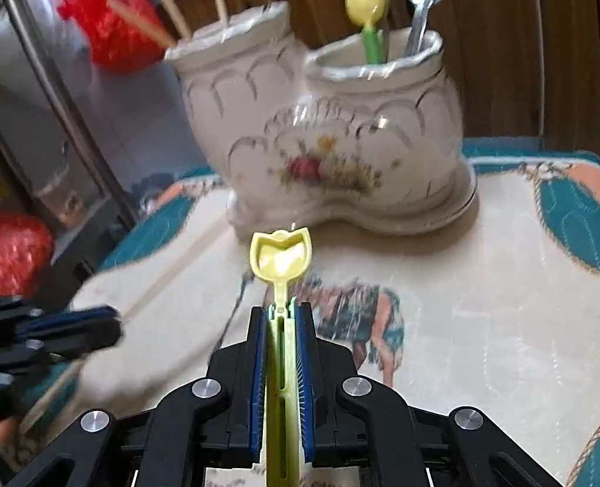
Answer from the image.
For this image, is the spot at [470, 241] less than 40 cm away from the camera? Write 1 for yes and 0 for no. 1
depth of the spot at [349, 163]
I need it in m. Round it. The z-distance from the camera to the spot at [349, 163] is 0.20 m.
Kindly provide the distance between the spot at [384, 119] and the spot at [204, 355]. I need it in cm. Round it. The distance from the spot at [384, 119] to the spot at [204, 355] is 17 cm.
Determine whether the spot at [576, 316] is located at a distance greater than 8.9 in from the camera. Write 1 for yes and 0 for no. 0
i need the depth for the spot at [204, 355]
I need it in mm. Seen from the camera, the spot at [204, 355] lies at a depth of 210 mm.
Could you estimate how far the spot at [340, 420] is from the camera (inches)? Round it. The estimated depth of the spot at [340, 420] from the camera is 3 in.
